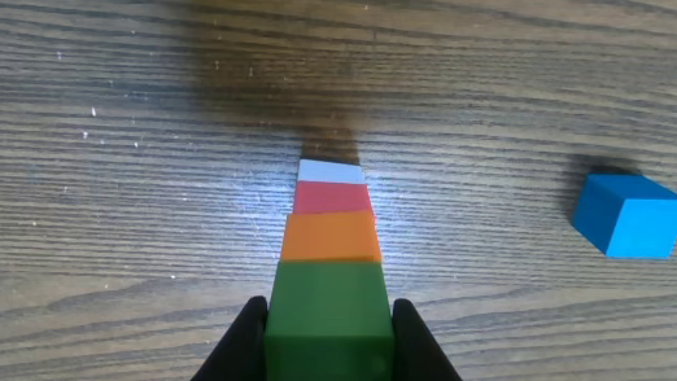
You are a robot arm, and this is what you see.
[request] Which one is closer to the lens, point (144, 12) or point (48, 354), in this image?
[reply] point (144, 12)
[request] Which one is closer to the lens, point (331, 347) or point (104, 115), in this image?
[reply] point (331, 347)
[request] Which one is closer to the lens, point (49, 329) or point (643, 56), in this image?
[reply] point (643, 56)
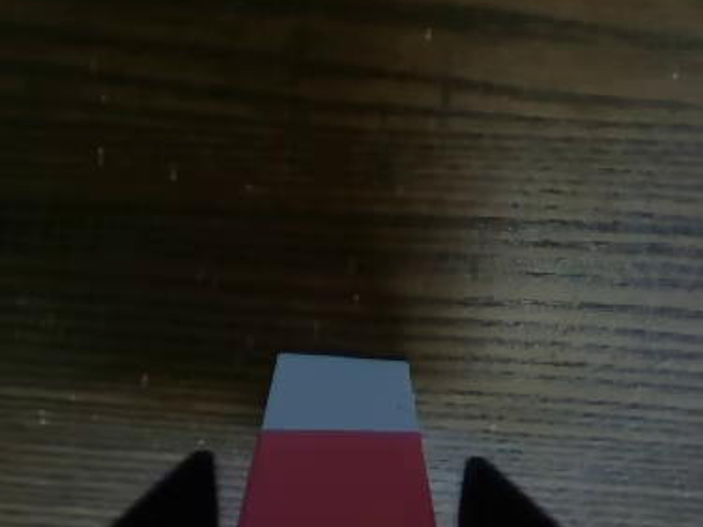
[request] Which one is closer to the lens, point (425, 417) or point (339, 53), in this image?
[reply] point (339, 53)
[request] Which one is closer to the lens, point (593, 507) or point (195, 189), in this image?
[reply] point (195, 189)
